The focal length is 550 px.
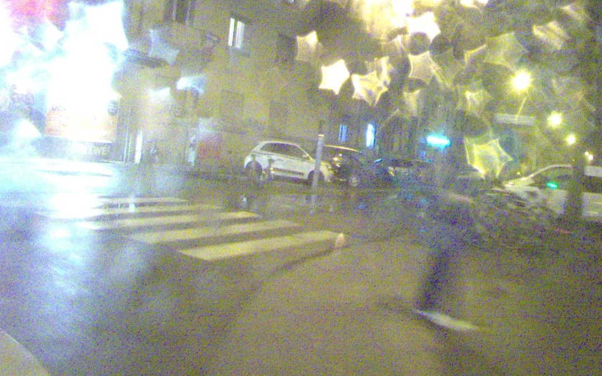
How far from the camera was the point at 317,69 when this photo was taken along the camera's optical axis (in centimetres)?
3233

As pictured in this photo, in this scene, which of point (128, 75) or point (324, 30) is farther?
point (324, 30)

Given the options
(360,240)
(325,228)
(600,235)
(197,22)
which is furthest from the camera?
(197,22)

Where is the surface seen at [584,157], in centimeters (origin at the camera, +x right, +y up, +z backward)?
(749, 77, -1395)

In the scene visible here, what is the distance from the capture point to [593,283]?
7429 mm

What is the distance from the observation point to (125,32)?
1867cm

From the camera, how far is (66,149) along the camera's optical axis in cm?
1842

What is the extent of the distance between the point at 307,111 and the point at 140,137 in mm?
12686

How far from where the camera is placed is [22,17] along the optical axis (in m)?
16.3

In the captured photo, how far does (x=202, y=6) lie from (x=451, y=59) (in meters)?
37.6

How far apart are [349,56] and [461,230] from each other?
30843 millimetres

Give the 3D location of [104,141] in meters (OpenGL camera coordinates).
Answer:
(-6.62, 1.53, -19.17)

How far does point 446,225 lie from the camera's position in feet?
16.2

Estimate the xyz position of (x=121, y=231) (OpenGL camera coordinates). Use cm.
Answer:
(-654, -148, -2102)

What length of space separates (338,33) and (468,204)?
91.6 ft

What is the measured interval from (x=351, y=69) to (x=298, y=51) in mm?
7424

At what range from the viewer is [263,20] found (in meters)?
26.8

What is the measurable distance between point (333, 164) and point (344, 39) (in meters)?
14.8

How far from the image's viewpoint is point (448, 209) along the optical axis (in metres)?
4.89

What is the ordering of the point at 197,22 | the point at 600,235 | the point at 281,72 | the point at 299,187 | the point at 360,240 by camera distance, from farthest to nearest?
the point at 281,72 → the point at 197,22 → the point at 299,187 → the point at 600,235 → the point at 360,240

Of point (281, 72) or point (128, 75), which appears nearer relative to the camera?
point (128, 75)

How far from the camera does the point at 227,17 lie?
24.4 m
